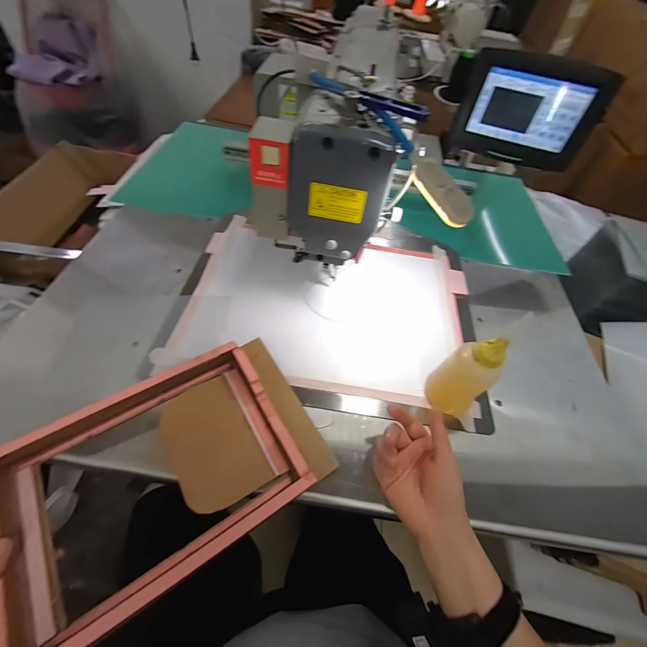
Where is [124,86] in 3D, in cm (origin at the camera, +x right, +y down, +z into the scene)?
(-74.7, -88.9, 114.5)

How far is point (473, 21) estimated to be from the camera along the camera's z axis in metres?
1.437

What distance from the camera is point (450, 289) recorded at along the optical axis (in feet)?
1.798

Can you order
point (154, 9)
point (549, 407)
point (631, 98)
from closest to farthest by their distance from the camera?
point (549, 407) < point (154, 9) < point (631, 98)

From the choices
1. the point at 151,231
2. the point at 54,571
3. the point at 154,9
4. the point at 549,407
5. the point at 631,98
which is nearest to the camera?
the point at 54,571

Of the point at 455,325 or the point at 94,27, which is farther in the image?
the point at 94,27

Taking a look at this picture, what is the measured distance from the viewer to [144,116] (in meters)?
1.268

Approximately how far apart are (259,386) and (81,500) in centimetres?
58.9

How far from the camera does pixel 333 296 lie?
520 mm

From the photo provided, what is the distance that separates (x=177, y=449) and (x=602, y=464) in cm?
51.9

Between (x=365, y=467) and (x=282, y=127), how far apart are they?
1.278 ft

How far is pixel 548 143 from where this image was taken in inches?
20.35

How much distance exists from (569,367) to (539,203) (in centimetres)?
120.3

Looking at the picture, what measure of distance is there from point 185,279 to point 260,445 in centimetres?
30.7

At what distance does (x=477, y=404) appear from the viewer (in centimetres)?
41.9

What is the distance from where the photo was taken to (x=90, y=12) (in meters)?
0.990

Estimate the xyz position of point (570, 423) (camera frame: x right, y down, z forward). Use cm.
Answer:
(34.6, 14.1, 42.7)

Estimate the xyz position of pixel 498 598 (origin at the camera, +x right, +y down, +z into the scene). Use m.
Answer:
(0.158, 0.248, 0.276)

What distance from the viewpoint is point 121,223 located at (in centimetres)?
58.2

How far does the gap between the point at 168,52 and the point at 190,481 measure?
1761 mm

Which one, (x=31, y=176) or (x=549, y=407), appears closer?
(x=549, y=407)

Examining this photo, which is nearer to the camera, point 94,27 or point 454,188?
point 454,188

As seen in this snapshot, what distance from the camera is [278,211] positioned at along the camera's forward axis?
1.235ft
